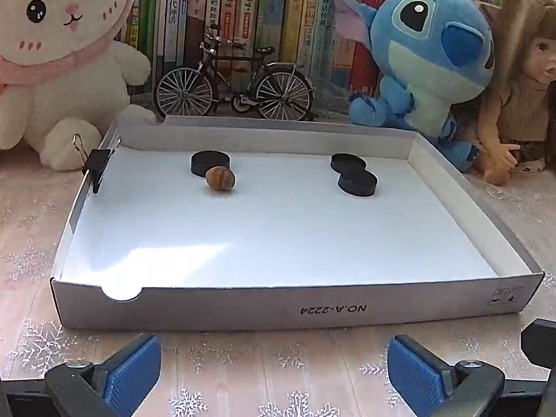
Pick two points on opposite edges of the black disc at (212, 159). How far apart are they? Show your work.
Real span ≈ 3.5 cm
Edges: (191, 168), (228, 154)
Apparent span = sqrt((228 - 191)^2 + (168 - 154)^2) = 40 px
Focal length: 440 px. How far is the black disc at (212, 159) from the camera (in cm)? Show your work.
Depth = focal length * real span / apparent span = 440 * 3.5 / 40 = 38.5 cm
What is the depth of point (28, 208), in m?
0.30
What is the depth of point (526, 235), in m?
0.36
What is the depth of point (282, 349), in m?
0.23
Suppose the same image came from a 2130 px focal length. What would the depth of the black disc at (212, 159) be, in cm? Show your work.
Depth = focal length * real span / apparent span = 2130 * 3.5 / 40 = 186.4 cm
